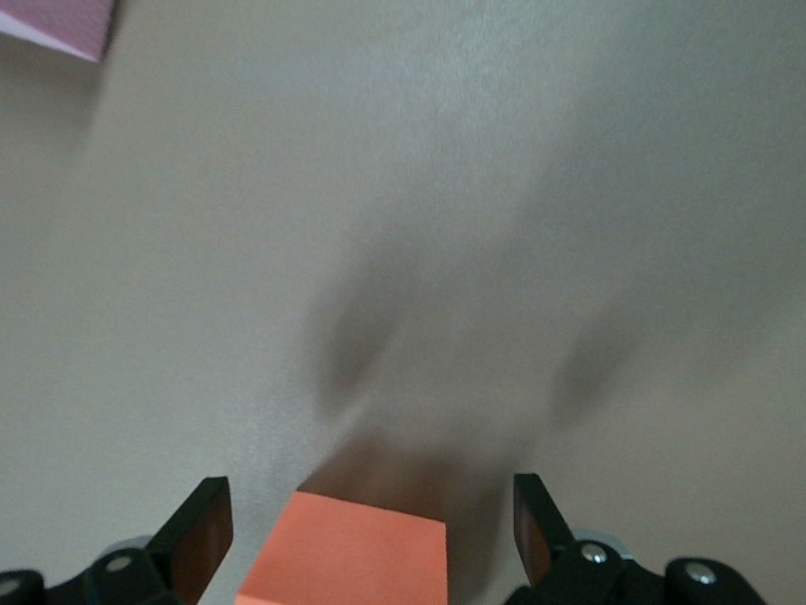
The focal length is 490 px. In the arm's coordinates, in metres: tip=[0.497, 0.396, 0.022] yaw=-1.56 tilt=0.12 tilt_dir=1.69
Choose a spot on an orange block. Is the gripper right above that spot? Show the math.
Orange block: pixel (334, 551)
Spot straight below the gripper: (385, 449)
Offset right in the image ≈ -0.011 m
Offset up in the image ≈ -0.019 m
Image right, in the arm's axes = (cos(yaw), sin(yaw)) = (cos(-1.56), sin(-1.56)) = (0.011, -1.000)
Image up, in the arm's axes = (-sin(yaw), cos(yaw)) = (1.000, 0.011)
Move = offset right × image right + offset up × image up = -0.011 × (0.011, -1.000) + (-0.019) × (1.000, 0.011) = (-0.019, 0.011) m
Goal = tip + move = (0.497, 0.396) + (-0.019, 0.011) = (0.478, 0.407) m
Length of the move = √((-0.019)² + 0.011²) = 0.022 m
Lined up (within 0.02 m)? 0.022 ≥ 0.02, so no
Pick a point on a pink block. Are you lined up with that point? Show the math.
Pink block: pixel (71, 25)
Spot straight below the gripper: (385, 449)
Offset right in the image ≈ -0.096 m
Offset up in the image ≈ 0.151 m
Image right, in the arm's axes = (cos(yaw), sin(yaw)) = (cos(-1.56), sin(-1.56)) = (0.011, -1.000)
Image up, in the arm's axes = (-sin(yaw), cos(yaw)) = (1.000, 0.011)
Move = offset right × image right + offset up × image up = -0.096 × (0.011, -1.000) + 0.151 × (1.000, 0.011) = (0.150, 0.098) m
Goal = tip + move = (0.497, 0.396) + (0.150, 0.098) = (0.647, 0.494) m
Length of the move = √(0.150² + 0.098²) = 0.179 m
Lined up (within 0.02 m)? 0.179 ≥ 0.02, so no
